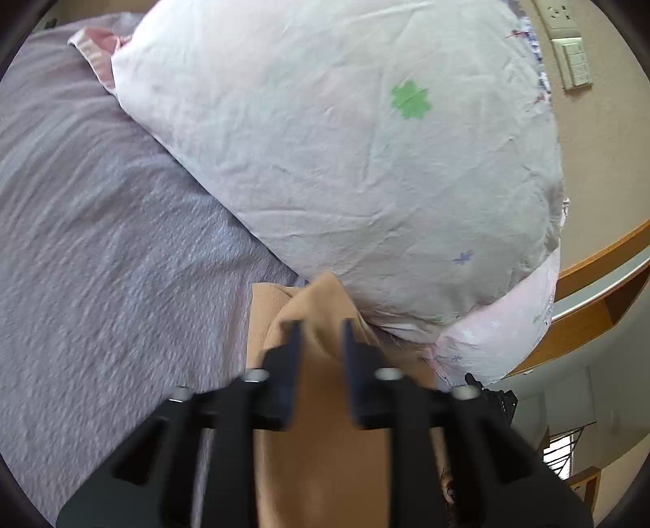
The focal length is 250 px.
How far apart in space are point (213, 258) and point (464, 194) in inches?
8.19

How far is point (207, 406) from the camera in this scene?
71mm

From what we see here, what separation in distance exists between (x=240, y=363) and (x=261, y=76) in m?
0.182

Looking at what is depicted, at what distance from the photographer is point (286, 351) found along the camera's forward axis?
0.100 meters

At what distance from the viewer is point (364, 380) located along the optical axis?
8.4cm

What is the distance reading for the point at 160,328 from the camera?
0.368ft

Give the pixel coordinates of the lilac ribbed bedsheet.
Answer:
[102, 244]

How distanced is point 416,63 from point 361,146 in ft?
0.253

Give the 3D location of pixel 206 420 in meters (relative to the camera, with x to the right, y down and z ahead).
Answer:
(-0.041, 0.054, 0.069)

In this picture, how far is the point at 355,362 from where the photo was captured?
0.094 meters

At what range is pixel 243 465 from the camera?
0.148 feet

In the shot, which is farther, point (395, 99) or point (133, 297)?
point (395, 99)

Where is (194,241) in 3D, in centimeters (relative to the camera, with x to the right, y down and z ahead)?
(-8.2, -1.6, 14.5)

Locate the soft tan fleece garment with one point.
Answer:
(321, 406)

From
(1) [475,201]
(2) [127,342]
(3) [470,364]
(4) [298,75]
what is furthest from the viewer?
(3) [470,364]

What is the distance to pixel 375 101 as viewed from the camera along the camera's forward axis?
0.452ft

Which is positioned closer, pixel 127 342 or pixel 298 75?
pixel 127 342

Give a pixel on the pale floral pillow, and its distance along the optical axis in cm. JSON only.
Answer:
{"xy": [345, 142], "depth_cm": 15.5}

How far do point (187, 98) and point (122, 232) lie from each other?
3.66 inches

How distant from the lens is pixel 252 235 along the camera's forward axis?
19.5 centimetres
